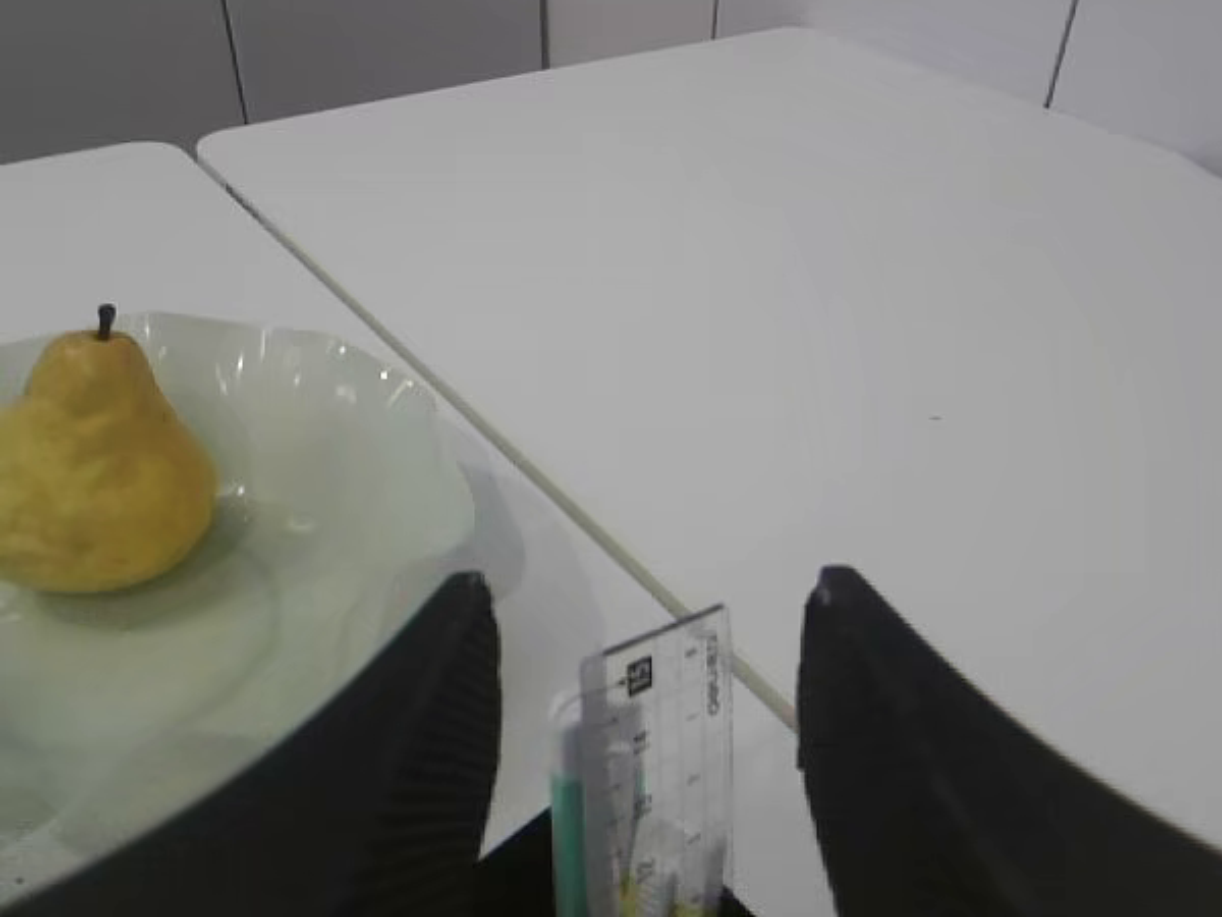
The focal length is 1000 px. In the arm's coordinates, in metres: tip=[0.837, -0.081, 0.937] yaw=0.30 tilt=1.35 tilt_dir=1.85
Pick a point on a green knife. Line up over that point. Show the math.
Green knife: pixel (575, 818)
Spot straight below the gripper: (617, 820)
Error right in the picture ≈ -0.007 m
Error up in the picture ≈ 0.001 m
Picture right, in the arm's axes = (cos(yaw), sin(yaw)) = (cos(0.30), sin(0.30)) = (0.955, 0.296)
Picture up, in the arm's axes = (-sin(yaw), cos(yaw)) = (-0.296, 0.955)
Move = error right × picture right + error up × picture up = -0.007 × (0.955, 0.296) + 0.001 × (-0.296, 0.955) = (-0.007, -0.001) m
New position = tip + move = (0.837, -0.081) + (-0.007, -0.001) = (0.830, -0.082) m
Length of the move = √((-0.007)² + (-0.001)²) = 0.007 m
Lined up to begin with (within 0.02 m)? 0.007 < 0.02, so yes
